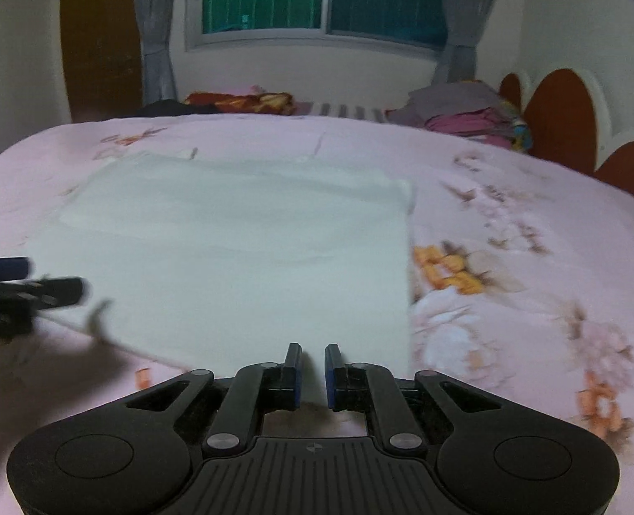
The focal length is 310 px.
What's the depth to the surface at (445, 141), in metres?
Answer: around 0.482 m
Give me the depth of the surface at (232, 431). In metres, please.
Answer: around 0.058 m
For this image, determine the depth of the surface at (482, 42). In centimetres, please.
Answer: around 132.0 cm
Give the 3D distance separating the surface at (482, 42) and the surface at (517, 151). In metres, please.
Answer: around 0.837 m
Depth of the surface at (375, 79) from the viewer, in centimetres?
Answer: around 161.8 cm
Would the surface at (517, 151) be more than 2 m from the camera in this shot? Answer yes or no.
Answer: no
